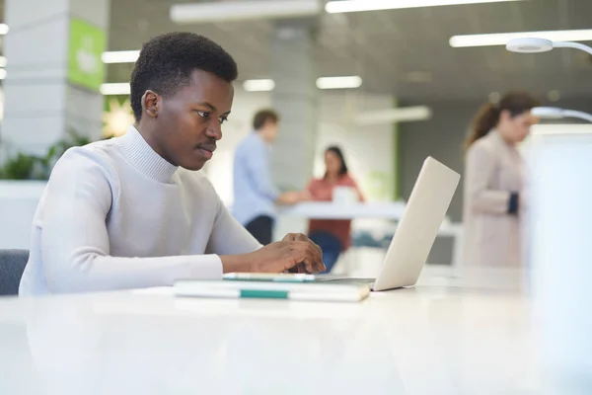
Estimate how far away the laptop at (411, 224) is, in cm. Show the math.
Edge pixels: (444, 165), (335, 282)
Actual size: about 24.1 cm
Size in the image = sqrt((444 - 335)^2 + (282 - 165)^2) = 160 px
Focal length: about 710 px
Depth = focal length * actual size / size in the image = 710 * 24.1 / 160 = 106.9 cm
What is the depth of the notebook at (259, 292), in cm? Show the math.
Edge pixels: (174, 288), (369, 293)
Actual size: about 22.6 cm
Size in the image = sqrt((369 - 174)^2 + (293 - 288)^2) = 195 px
Depth = focal length * actual size / size in the image = 710 * 22.6 / 195 = 82.3 cm
